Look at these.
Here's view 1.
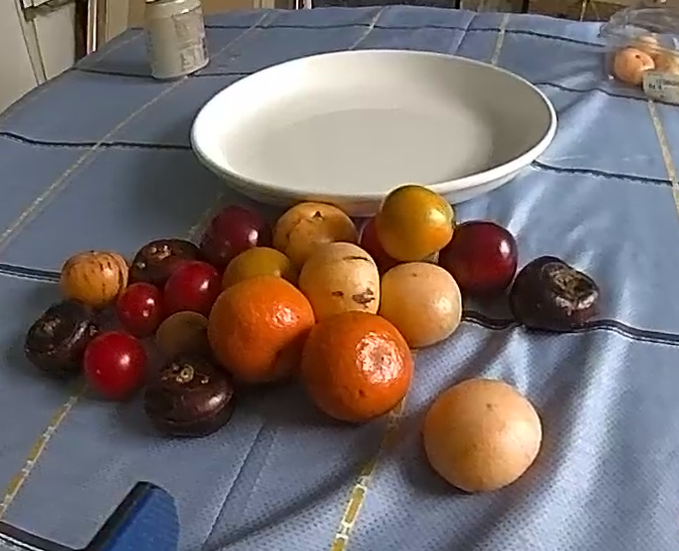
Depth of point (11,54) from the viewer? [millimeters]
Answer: 1419mm
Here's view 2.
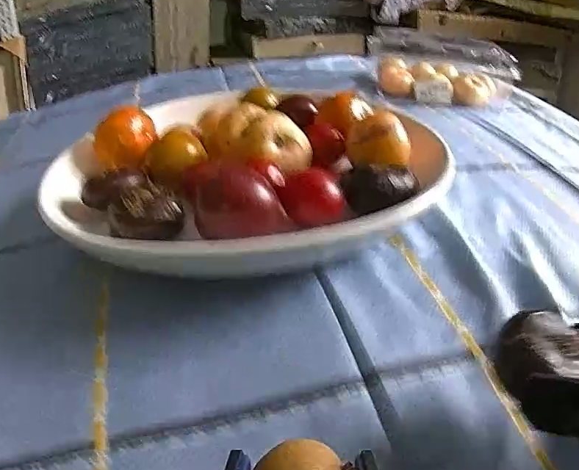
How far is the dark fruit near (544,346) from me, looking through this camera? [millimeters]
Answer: 124mm
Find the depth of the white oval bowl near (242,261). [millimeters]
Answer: 183mm
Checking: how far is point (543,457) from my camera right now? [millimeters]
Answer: 131mm
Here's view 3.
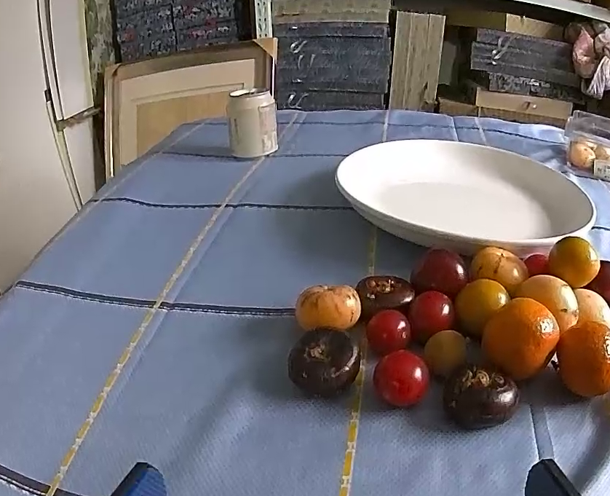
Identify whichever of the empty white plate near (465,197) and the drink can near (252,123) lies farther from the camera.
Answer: the drink can
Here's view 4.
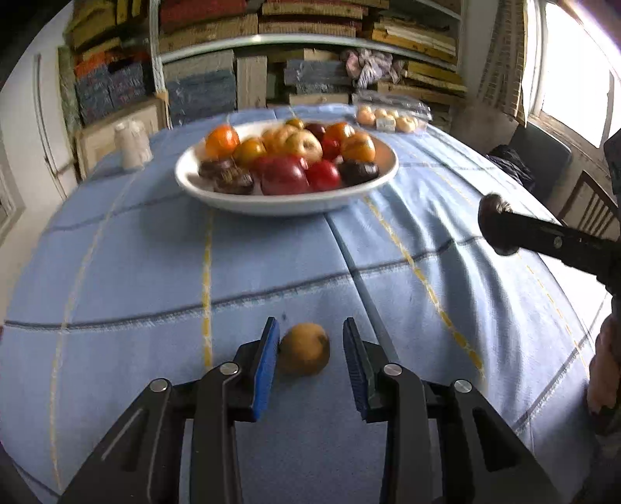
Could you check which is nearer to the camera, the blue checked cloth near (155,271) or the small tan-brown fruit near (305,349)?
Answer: the small tan-brown fruit
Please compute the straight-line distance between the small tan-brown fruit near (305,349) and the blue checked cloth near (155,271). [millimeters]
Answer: 141mm
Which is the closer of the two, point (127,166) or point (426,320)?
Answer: point (426,320)
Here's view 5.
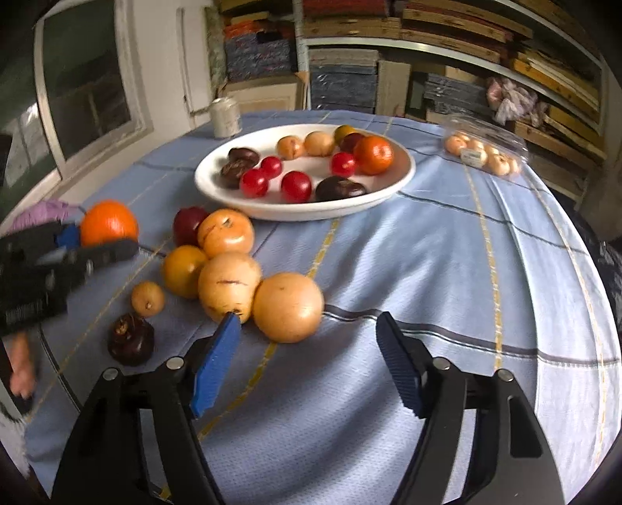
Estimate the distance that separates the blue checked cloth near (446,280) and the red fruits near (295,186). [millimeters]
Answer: 150mm
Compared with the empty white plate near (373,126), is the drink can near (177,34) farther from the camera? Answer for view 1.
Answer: yes
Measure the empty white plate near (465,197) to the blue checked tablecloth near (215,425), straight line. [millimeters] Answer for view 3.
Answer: 342mm
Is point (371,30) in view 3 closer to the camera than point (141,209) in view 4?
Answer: no
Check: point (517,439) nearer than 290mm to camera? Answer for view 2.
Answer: yes
